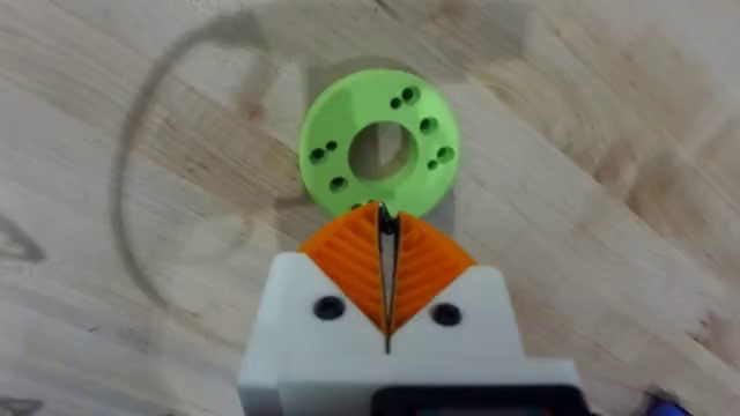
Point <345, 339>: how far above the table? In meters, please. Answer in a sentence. Its height is 0.150 meters.
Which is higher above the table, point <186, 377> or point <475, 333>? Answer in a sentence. It's point <475, 333>.
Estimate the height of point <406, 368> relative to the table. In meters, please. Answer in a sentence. Its height is 0.167 meters.
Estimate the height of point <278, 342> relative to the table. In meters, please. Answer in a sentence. It's 0.148 meters up.
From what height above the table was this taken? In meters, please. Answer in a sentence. The camera is at 0.234 meters.
